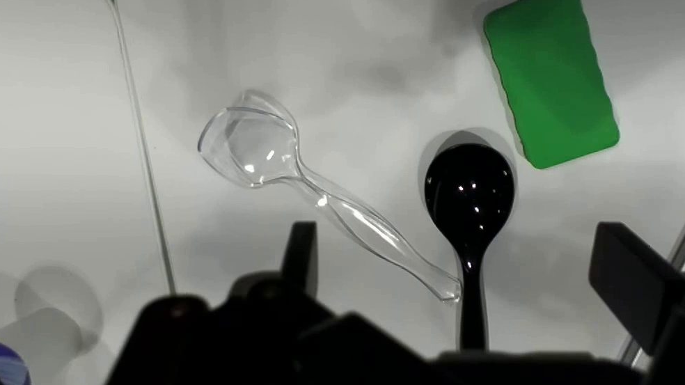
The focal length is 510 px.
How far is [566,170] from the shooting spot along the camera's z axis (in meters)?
0.338

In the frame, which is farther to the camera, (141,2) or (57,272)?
(57,272)

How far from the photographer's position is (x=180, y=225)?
40.3 centimetres

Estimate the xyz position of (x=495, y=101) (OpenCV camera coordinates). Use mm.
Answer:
(102, -60, 336)

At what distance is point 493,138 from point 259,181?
0.171 meters

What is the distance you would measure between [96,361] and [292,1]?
34.7 cm

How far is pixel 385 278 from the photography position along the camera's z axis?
382 mm

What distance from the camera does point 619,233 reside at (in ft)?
0.475

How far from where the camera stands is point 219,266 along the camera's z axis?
0.406 metres

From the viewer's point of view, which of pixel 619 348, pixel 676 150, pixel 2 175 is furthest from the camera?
pixel 2 175

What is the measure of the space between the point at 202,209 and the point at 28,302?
19.0 centimetres

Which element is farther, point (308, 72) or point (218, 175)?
point (218, 175)

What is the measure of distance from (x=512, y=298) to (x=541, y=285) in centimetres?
2.3

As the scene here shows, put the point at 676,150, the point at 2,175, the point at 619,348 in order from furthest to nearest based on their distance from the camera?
the point at 2,175 > the point at 619,348 > the point at 676,150

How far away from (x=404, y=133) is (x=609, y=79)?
134mm

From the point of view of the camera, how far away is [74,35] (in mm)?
385

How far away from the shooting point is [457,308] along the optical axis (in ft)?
1.238

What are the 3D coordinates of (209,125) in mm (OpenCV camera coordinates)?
(-98, -49, 378)

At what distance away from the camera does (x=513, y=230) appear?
0.355 metres

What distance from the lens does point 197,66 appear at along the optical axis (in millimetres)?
370

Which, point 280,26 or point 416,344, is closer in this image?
point 280,26

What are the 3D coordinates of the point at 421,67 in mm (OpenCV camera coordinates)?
(53, -84, 340)

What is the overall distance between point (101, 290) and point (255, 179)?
17.2 cm
